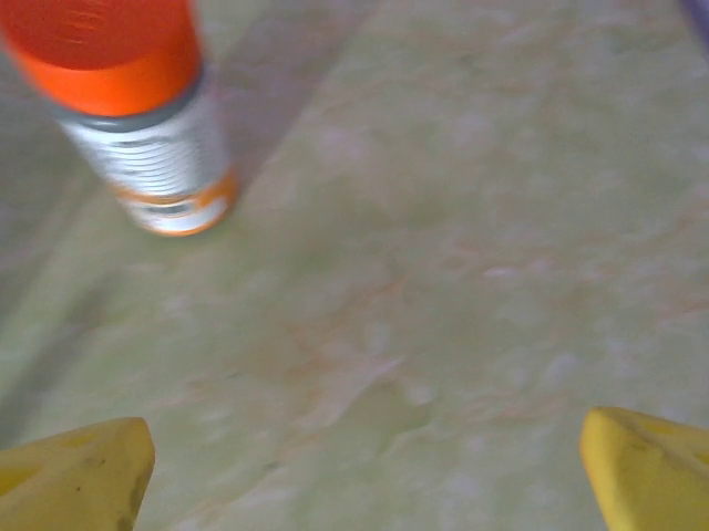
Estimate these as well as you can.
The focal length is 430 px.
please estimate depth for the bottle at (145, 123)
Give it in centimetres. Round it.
13 cm

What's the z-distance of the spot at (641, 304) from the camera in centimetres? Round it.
23 cm

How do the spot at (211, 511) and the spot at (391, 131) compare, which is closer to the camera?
the spot at (211, 511)

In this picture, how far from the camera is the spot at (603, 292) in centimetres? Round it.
23 cm

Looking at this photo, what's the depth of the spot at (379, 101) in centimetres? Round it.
25 cm

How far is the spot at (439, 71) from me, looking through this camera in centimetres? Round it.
27 cm

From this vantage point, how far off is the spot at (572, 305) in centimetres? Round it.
23 cm

